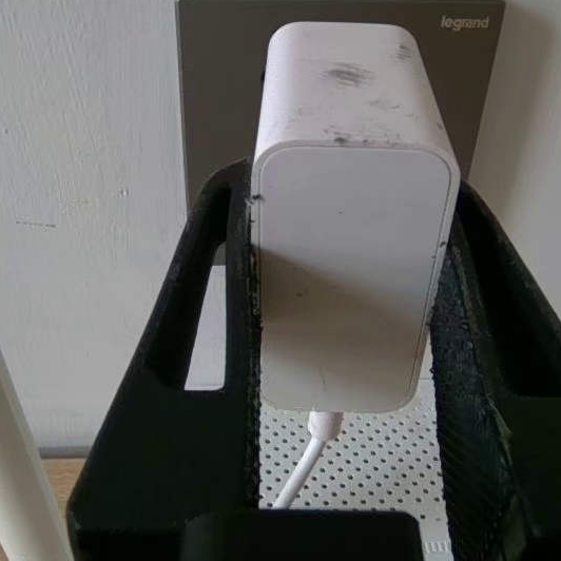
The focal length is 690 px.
[request] Tell me how wide the white adapter seen at column 354, row 178 is.
[reply] 1.1 inches
[request] What's the depth to the white adapter seen at column 354, row 178?
[reply] 3.6 inches
[request] Whats the length of the white adapter seen at column 354, row 178
[reply] 2.7 inches
